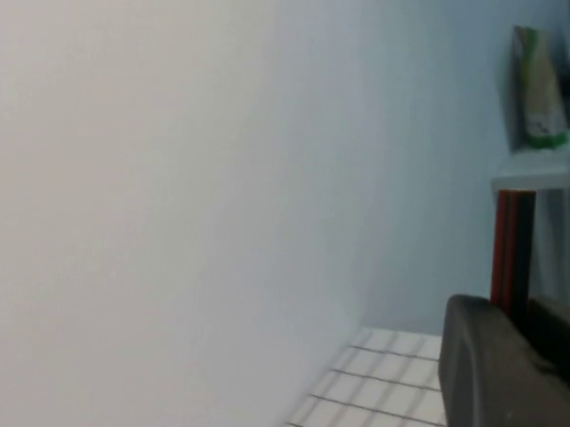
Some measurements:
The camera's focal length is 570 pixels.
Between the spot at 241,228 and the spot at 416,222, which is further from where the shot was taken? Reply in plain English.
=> The spot at 416,222, by depth.
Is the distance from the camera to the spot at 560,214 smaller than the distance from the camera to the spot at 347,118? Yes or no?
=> no
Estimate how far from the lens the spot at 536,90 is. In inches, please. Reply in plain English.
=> The camera is 45.3 in from the spot at 536,90.
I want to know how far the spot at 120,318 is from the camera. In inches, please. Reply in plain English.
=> It's roughly 19.4 in from the lens.
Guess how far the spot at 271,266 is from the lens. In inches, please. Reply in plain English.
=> About 25.1 in from the camera.
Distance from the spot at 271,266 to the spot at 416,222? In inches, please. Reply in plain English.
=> Just about 13.3 in.
